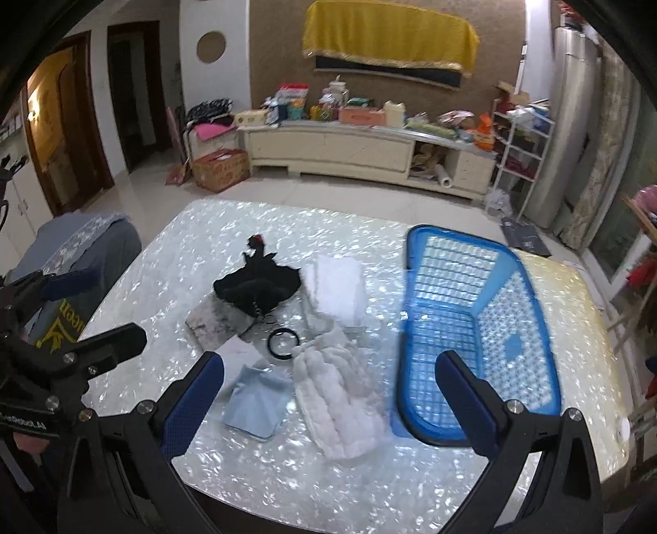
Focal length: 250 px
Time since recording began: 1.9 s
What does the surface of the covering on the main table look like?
It has a shiny, crinkled, shimmering texture.
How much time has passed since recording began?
1.9 s have passed since recording began.
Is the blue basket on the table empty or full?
Empty
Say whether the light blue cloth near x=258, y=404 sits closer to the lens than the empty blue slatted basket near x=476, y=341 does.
yes
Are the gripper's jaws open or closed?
Open
